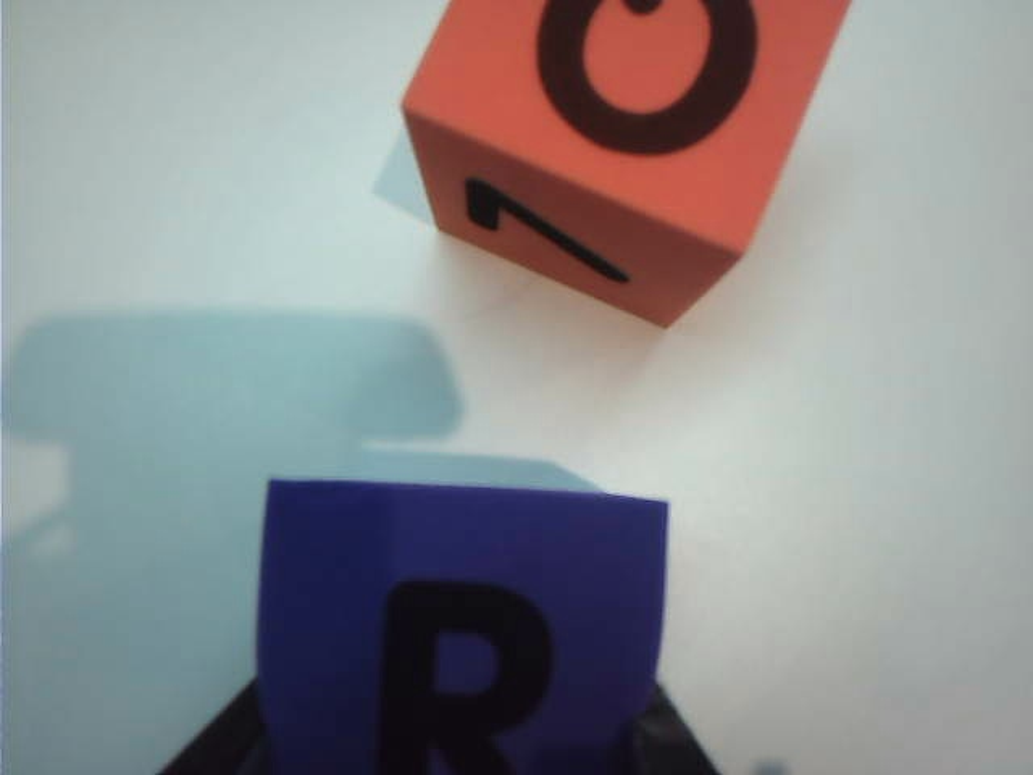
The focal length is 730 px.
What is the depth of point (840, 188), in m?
0.151
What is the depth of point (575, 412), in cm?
14.4
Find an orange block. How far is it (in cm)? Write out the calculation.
Position in the image: (601, 141)
Opposite edges: (437, 32), (779, 172)
Span in the image = √((779 - 437)² + (172 - 32)²) = 370 px
True span ≈ 4.9 cm
Distance from the camera = focal length · true span / span in the image = 730 · 4.9 / 370 = 9.7 cm
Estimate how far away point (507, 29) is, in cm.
9.9
